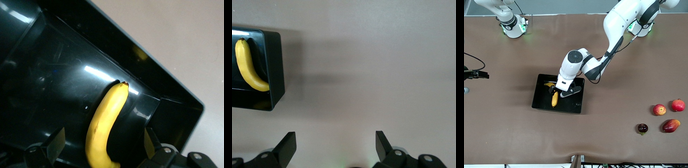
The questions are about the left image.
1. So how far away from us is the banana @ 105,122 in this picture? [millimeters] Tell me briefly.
The estimated depth of the banana @ 105,122 from the camera is 234 millimeters.
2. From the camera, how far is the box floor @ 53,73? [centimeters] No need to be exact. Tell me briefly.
The box floor @ 53,73 is at a depth of 23 centimeters.
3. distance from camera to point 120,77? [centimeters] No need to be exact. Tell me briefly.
The distance between the lens and point 120,77 is 28 centimeters.
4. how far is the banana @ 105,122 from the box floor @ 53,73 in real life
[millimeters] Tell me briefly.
The estimated distance from the banana @ 105,122 to the box floor @ 53,73 is 122 millimeters.
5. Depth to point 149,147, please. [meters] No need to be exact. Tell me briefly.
Point 149,147 lies at roughly 0.13 meters from the camera.
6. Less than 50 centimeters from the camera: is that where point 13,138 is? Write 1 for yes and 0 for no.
1
